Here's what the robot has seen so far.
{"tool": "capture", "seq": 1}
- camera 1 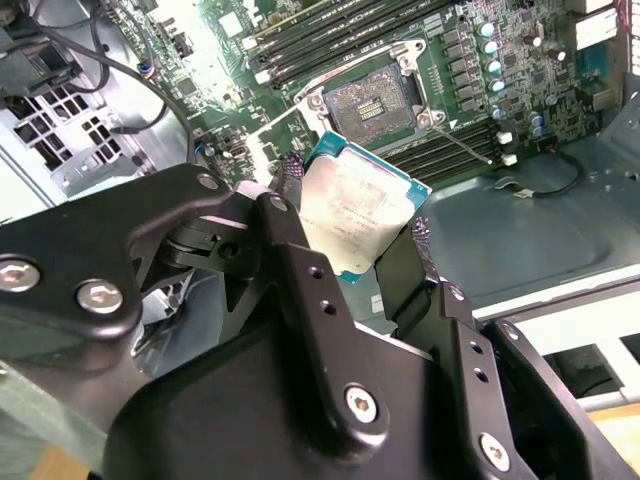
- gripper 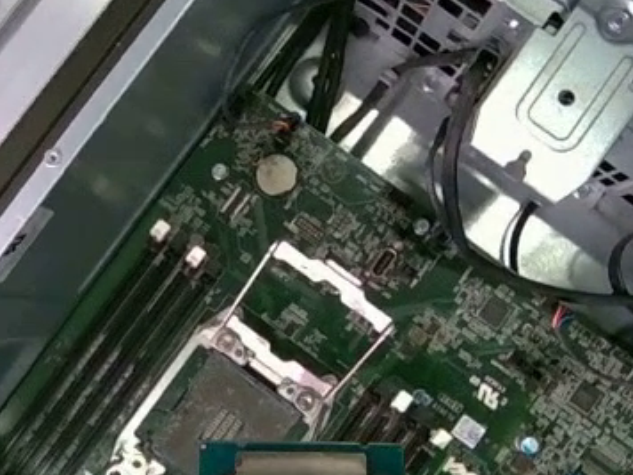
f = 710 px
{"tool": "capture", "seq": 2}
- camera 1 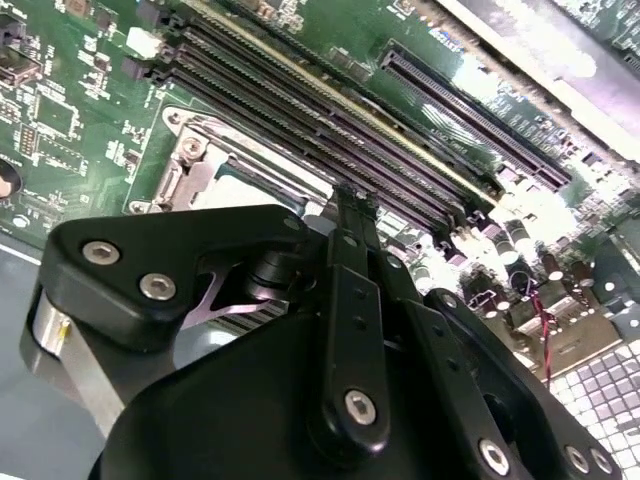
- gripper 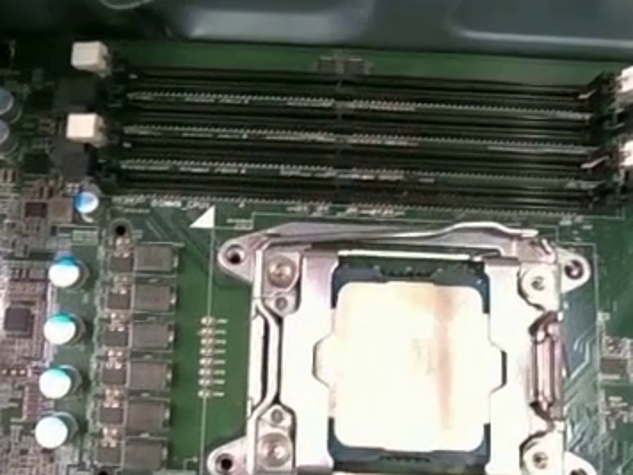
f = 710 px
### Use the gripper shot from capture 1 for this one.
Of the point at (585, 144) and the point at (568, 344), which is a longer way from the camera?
The point at (568, 344) lies farther out.

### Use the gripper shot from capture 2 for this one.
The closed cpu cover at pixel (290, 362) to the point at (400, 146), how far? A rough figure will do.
Somewhere around 7cm.

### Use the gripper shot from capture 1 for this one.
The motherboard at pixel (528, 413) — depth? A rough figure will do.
Roughly 34cm from the viewpoint.

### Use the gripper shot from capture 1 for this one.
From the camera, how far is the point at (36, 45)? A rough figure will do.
Its depth is about 36cm.

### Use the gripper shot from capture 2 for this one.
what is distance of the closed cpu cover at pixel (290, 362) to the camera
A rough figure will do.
The depth is 18cm.

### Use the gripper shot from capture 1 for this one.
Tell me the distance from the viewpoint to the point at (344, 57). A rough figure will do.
The camera is 36cm from the point at (344, 57).

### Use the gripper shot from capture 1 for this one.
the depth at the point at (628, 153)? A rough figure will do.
Close to 32cm.

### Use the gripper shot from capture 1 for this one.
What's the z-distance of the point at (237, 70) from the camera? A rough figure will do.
Approximately 33cm.

